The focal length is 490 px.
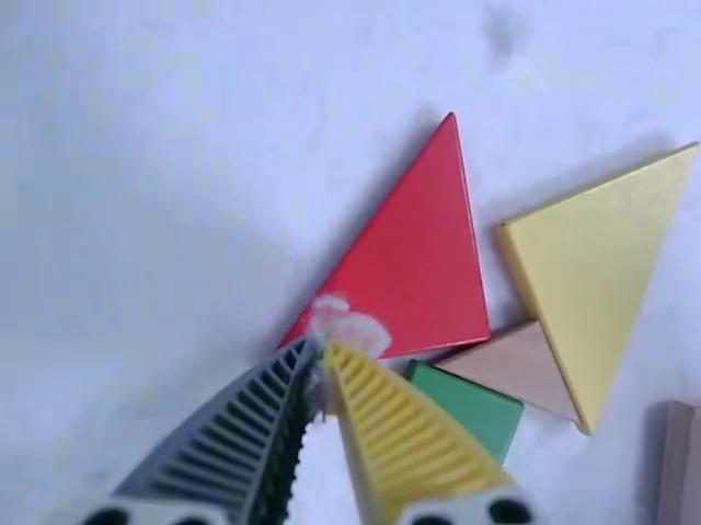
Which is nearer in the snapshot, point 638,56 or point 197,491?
point 197,491

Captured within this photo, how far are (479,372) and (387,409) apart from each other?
0.051m

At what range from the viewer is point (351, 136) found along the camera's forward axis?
0.488ft

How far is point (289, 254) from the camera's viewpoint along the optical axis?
5.77 inches

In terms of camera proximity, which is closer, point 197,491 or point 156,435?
point 197,491

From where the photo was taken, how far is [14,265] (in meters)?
0.140

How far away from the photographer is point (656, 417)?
0.510ft

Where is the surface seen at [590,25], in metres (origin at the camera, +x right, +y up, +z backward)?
(0.075, 0.075, -0.155)

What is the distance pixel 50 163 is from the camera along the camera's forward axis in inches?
5.58

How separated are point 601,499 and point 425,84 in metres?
0.139

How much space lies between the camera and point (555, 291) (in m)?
0.143

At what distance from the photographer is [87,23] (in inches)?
5.64

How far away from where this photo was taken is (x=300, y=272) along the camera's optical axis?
0.482 ft

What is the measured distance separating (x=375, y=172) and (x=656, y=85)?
9.4 cm

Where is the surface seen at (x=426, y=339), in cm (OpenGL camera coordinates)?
(2.2, -2.2, -14.0)

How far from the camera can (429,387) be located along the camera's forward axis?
141 mm

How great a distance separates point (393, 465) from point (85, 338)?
100mm

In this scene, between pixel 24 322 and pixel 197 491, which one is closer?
pixel 197 491

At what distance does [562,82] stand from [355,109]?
6.5 cm

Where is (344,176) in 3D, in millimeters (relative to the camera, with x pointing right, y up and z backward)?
(-2, 26, -148)

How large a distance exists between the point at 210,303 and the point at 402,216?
6.1cm
